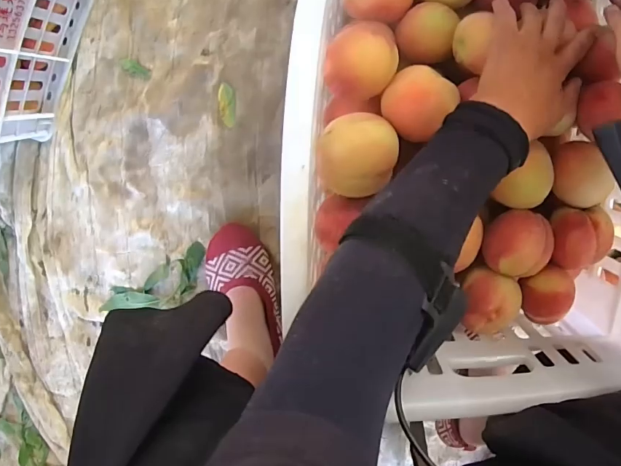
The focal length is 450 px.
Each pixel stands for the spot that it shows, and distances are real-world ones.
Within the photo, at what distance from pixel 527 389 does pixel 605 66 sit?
31.9 centimetres

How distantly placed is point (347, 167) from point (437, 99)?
0.092 metres

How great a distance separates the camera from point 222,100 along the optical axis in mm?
567

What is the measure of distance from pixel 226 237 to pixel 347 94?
28.3cm

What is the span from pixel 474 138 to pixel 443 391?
7.74 inches

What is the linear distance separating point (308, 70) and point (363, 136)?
0.106 m

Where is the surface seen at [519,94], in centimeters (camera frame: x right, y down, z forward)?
(16.0, -11.5, 31.7)

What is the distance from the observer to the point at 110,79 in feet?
1.885

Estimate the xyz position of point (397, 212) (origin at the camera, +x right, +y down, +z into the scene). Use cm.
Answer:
(5.2, -1.2, 26.3)

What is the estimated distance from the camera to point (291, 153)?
0.912 feet

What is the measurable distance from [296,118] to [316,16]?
0.066 m

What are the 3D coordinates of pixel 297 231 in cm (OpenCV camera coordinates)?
(-0.8, -0.1, 28.7)

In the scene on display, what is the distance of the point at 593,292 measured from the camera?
42.7 cm

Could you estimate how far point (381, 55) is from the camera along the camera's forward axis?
0.353 m

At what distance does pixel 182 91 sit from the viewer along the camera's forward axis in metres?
0.567

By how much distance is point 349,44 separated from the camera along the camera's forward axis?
0.353m

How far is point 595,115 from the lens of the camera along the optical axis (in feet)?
1.152

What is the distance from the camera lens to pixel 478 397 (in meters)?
0.312
